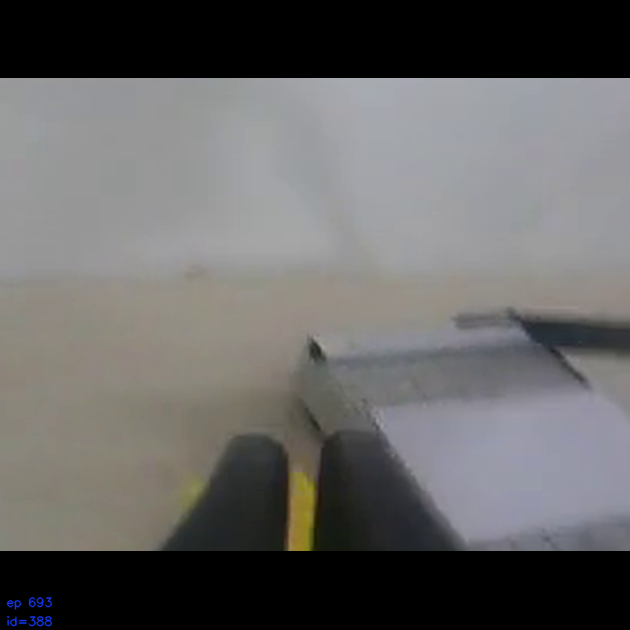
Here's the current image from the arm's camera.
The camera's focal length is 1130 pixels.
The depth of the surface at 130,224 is 74.9 centimeters.
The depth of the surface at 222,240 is 79.0 centimeters.
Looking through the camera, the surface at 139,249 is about 76.3 centimeters away.
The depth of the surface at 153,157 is 72.3 centimeters.
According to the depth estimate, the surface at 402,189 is 83.4 centimeters from the camera.
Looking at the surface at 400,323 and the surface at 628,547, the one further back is the surface at 400,323.
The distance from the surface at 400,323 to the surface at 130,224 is 19.8 centimeters.
